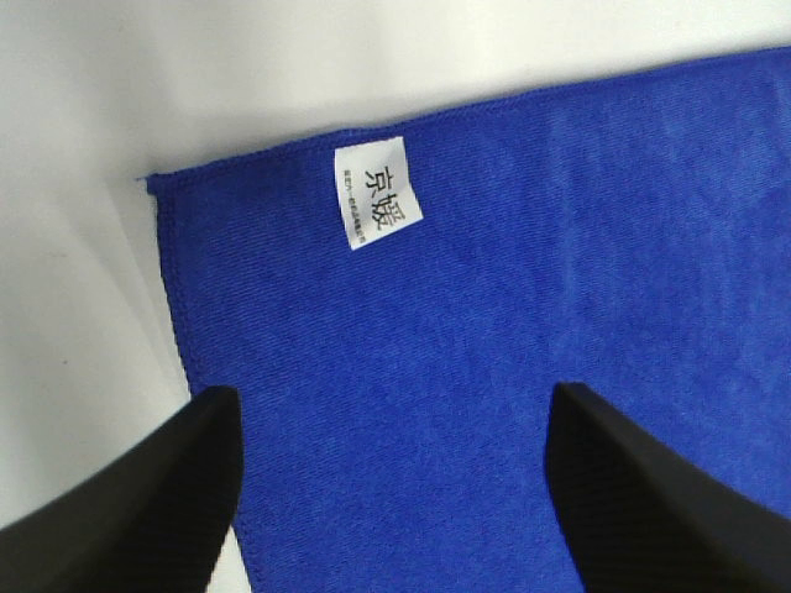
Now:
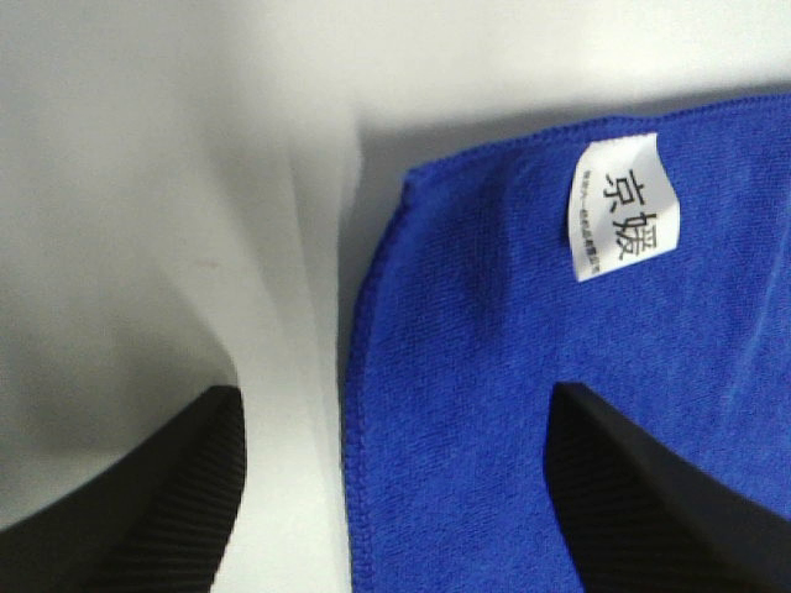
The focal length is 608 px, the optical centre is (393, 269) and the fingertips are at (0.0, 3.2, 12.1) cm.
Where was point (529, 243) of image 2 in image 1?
[316, 227]
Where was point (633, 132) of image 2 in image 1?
[371, 139]
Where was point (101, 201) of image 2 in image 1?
out of view
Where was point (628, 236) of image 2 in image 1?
[380, 212]
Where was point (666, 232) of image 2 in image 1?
[408, 206]
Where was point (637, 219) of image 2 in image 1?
[385, 199]
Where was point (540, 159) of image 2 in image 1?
[294, 165]
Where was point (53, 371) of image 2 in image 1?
out of view
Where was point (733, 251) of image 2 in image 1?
[518, 221]
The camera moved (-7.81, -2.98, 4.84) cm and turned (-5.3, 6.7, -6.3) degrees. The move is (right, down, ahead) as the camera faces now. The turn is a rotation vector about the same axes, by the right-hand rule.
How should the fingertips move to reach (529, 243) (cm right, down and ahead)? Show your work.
In image 1: (316, 227)
Lens distortion: small
Without the rotation = (316, 227) rotated by (5.3, -6.7, 6.3) degrees = (250, 156)
Disparity in x = 250 − 529 = -279 px
Pixels from centre = 250 − 393 = -143 px
Depth = (focal length × move right − pixels from centre × move ahead) / disparity = (608 × (-7.81) − (-143) × 4.84) / (-279) = (-4748.48 − (-692.12)) / (-279) = -4056.36 / (-279) = 14.5 cm
Right of the camera = (x − centre x) × depth / focal length = (529 − 393) × 14.5 / 608 = 3.2 cm
Down from the camera = (y − centre y) × depth / focal length = (243 − 269) × 14.5 / 608 = -0.6 cm
From the fingertips = (right, down, depth) − fingertips = (3.2, -0.6, 14.5) − (0.0, 3.2, 12.1) = (3.2, -3.8, 2.4) cm
If I closed now, would that point be between the fingertips? no
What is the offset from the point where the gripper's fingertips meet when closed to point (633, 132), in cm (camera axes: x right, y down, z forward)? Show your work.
In image 1: (371, 139)
Lens distortion: small
Without the rotation = (371, 139) rotated by (5.3, -6.7, 6.3) degrees = (316, 72)
Disparity in x = 316 − 633 = -317 px
Pixels from centre = 316 − 393 = -77 px
Depth = (focal length × move right − pixels from centre × move ahead) / disparity = (608 × (-7.81) − (-77) × 4.84) / (-317) = (-4748.48 − (-372.68)) / (-317) = -4375.8 / (-317) = 13.8 cm
Right of the camera = (x − centre x) × depth / focal length = (633 − 393) × 13.8 / 608 = 5.4 cm
Down from the camera = (y − centre y) × depth / focal length = (132 − 269) × 13.8 / 608 = -3.1 cm
From the fingertips = (right, down, depth) − fingertips = (5.4, -3.1, 13.8) − (0.0, 3.2, 12.1) = (5.4, -6.3, 1.7) cm
If I closed now, would that point be between the fingertips? no
